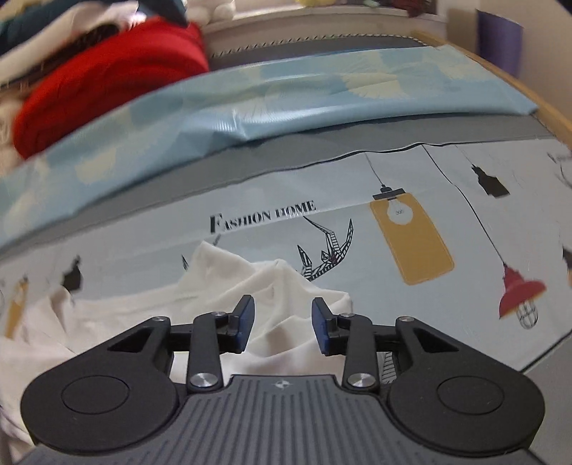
Find the real distance, not the image one, between the surface at [235, 25] and the surface at [95, 314].

39.9 inches

By how much does the camera's distance to the surface at [482, 226] exceed its distance to the surface at [457, 311]?

1.8 inches

Work out how far the surface at [232, 38] is from the camera's viewpoint.

31.0 inches

Along the viewing direction, how far away is the surface at [357, 125]?

15.3 inches

how far apart the surface at [457, 311] and the surface at [232, 38]

42.0 inches

How far into the scene is the surface at [235, 25], counting from the camera?

29.4 inches

For the log: distance between the surface at [482, 226] and the surface at [315, 80]?

16.2 inches

